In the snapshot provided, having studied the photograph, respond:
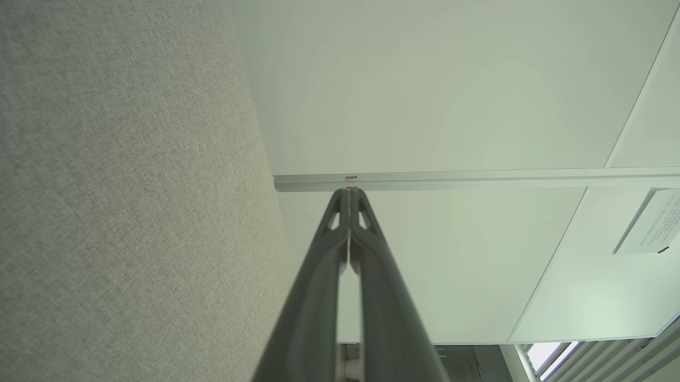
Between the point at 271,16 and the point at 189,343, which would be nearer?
the point at 189,343

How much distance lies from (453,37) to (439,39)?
3.0 centimetres

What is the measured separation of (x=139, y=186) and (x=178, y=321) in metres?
0.114

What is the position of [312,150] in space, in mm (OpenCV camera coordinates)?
(-86, -88, 764)

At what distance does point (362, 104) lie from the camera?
68.1cm

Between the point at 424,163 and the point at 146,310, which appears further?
the point at 424,163

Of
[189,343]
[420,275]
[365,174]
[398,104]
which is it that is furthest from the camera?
[420,275]

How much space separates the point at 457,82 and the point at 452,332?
123.4 centimetres

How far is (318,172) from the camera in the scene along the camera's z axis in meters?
0.803

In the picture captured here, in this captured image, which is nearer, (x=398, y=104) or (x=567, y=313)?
(x=398, y=104)

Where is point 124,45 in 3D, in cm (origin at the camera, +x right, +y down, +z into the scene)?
(-14.0, -8.7, 16.0)

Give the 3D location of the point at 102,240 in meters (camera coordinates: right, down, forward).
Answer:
(-0.139, 0.035, 0.143)

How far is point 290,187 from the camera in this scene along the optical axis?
0.842 m

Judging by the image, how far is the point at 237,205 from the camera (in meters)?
0.304

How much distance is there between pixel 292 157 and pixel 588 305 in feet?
4.914

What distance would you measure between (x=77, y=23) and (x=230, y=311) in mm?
273

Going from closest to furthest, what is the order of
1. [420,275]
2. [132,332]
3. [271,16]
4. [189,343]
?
[132,332] → [189,343] → [271,16] → [420,275]

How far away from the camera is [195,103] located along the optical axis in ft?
0.763

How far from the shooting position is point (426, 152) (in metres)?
0.748

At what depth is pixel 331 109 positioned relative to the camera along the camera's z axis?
2.263 feet

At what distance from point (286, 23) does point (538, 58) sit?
59.2 cm

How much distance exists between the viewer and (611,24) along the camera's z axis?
0.538 metres

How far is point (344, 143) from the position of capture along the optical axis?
74.5 cm
